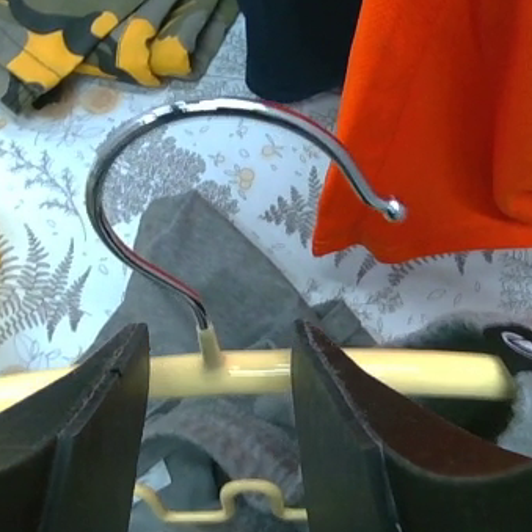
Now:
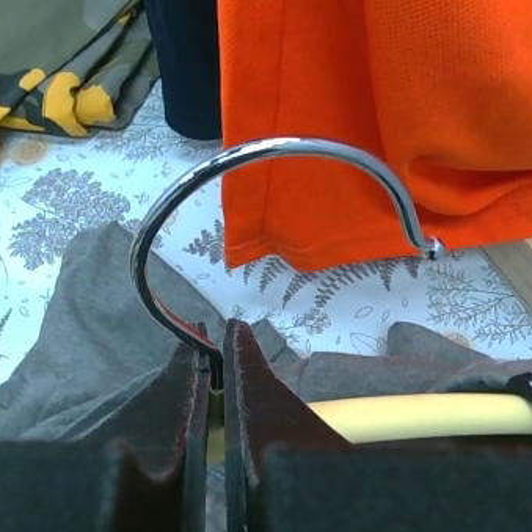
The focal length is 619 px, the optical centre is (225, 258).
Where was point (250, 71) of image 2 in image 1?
[375, 112]
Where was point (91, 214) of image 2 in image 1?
[166, 172]
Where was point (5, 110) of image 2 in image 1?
[78, 59]
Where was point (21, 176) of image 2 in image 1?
[93, 126]
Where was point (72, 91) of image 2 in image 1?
[148, 42]
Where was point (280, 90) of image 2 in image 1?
[399, 123]
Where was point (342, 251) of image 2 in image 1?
[427, 247]
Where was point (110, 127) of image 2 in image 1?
[184, 79]
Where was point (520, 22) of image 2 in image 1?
out of view
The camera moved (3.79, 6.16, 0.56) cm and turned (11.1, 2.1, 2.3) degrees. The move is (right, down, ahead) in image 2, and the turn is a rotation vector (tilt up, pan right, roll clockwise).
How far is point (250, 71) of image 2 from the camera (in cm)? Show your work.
Same point in image 1: (375, 112)
Lens distortion: small
Corrected for the turn = (375, 112) rotated by (-11.1, -2.1, -2.3) degrees = (344, 230)
Disparity in y = 230 − 71 = 159 px
Pixels from centre = 230 − 258 = -28 px
Depth = (focal length × move down − pixels from centre × move ahead) / disparity = (619 × 6.16 − (-28) × 0.56) / 159 = (3813.04 − (-15.68)) / 159 = 3828.72 / 159 = 24.1 cm
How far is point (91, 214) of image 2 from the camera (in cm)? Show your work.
Same point in image 1: (166, 172)
Lens distortion: small
Corrected for the turn = (166, 172) rotated by (-11.1, -2.1, -2.3) degrees = (142, 295)
Disparity in y = 295 − 214 = 81 px
Pixels from centre = 295 − 258 = 37 px
Depth = (focal length × move down − pixels from centre × move ahead) / disparity = (619 × 6.16 − 37 × 0.56) / 81 = (3813.04 − 20.72) / 81 = 3792.32 / 81 = 46.8 cm
